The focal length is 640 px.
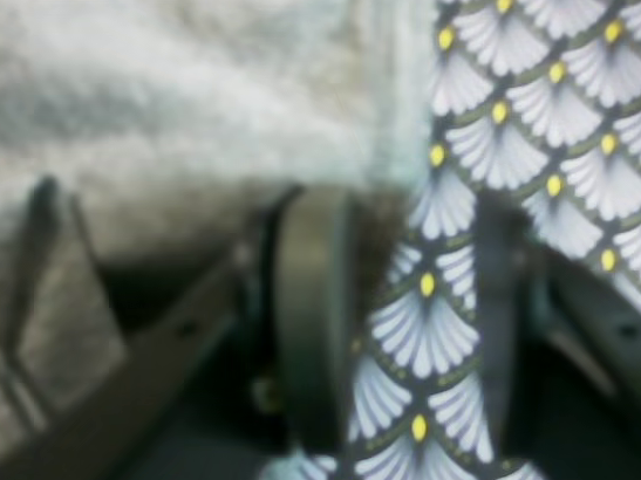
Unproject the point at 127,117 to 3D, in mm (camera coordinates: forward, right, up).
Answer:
(161, -44, 28)

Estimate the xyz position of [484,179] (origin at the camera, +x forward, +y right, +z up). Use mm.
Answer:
(190, 50, 18)

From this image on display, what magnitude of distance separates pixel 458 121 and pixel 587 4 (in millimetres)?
66

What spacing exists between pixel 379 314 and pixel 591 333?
0.102m

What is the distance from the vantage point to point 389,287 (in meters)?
0.177

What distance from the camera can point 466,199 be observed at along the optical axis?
0.616 ft

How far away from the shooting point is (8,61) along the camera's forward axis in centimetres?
15.9

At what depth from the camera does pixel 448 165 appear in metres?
0.190

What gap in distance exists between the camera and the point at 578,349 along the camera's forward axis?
0.076 m

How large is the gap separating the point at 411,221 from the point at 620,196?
0.070 meters

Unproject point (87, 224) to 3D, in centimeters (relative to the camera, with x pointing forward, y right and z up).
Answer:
(15.5, -5.2, 0.3)

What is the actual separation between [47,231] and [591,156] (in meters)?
0.154

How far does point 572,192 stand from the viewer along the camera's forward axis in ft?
0.630

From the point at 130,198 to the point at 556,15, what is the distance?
0.146m

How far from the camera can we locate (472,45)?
0.201 m

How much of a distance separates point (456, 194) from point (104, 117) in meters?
0.095

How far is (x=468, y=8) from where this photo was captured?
0.204 metres

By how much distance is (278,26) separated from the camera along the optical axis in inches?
6.69
